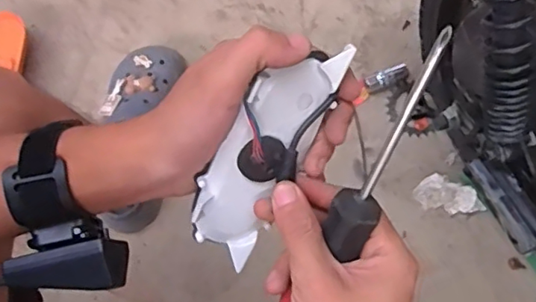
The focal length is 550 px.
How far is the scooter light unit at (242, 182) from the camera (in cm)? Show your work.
Edges: (355, 46), (233, 266)
Real span ≈ 15.1 cm
Apparent span = √((355 - 233)² + (266 - 46)²) = 252 px
Depth = focal length × real span / apparent span = 550 × 15.1 / 252 = 33.0 cm
